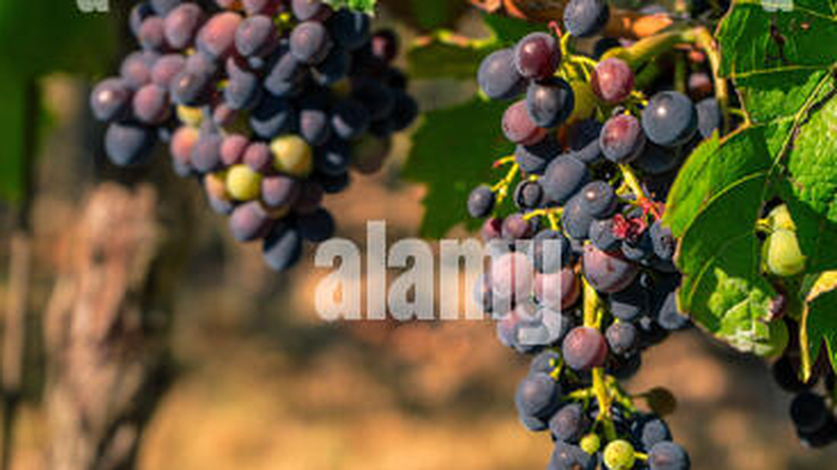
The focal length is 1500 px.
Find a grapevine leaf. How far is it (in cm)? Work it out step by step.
Position in the image: (724, 236)
Edges: (724, 140), (728, 341)
Size in the image = sqrt((728 - 724)**2 + (341 - 140)**2) = 201 px
Physical size ~ 5.8 cm
Distance = focal length * physical size / size in the image = 1500 * 5.8 / 201 = 43.3 cm
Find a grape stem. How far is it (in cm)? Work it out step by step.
Position in the image: (717, 74)
Edges: (703, 28), (728, 131)
Size in the image = sqrt((728 - 703)**2 + (131 - 28)**2) = 106 px
Physical size ~ 3.4 cm
Distance = focal length * physical size / size in the image = 1500 * 3.4 / 106 = 48.1 cm
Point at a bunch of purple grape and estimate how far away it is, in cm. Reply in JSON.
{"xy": [591, 295], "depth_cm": 47.3}
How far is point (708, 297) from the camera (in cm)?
43.5
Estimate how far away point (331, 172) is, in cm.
58.0
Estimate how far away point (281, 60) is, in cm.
54.1
